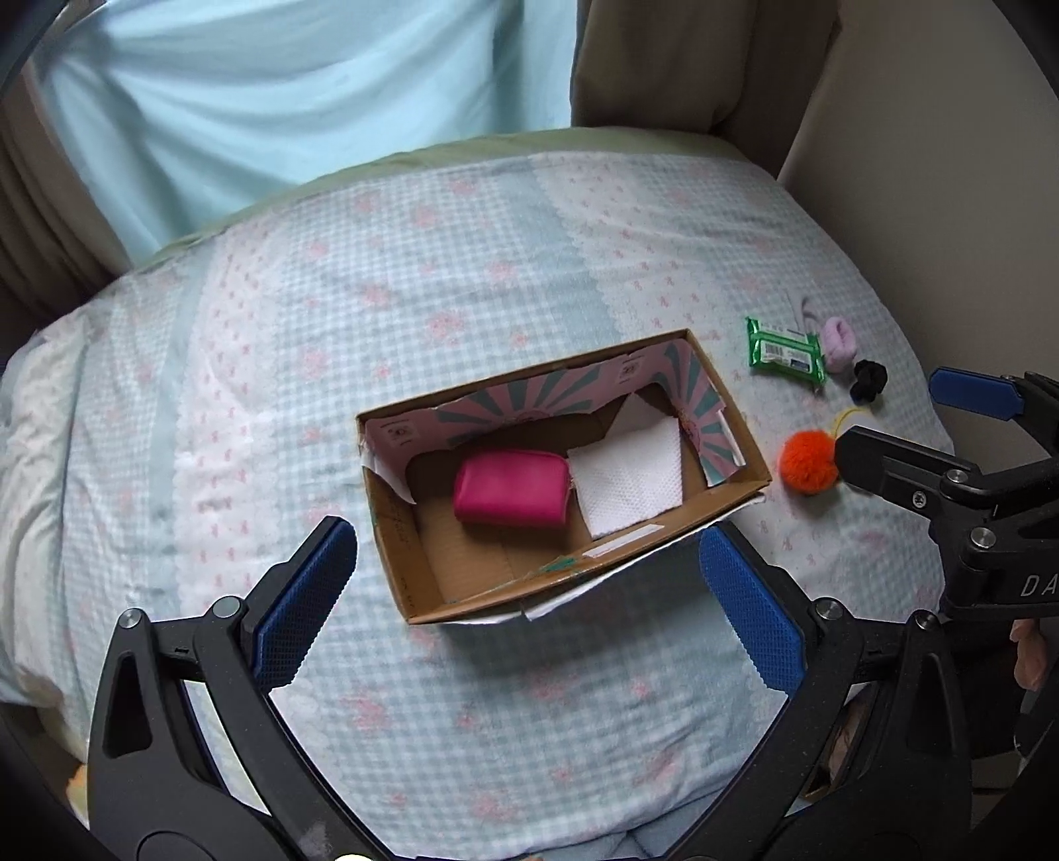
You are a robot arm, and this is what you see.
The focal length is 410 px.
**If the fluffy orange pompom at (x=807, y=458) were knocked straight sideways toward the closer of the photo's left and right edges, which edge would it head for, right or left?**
right

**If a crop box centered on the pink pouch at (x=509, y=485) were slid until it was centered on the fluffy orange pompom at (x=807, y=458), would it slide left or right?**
right

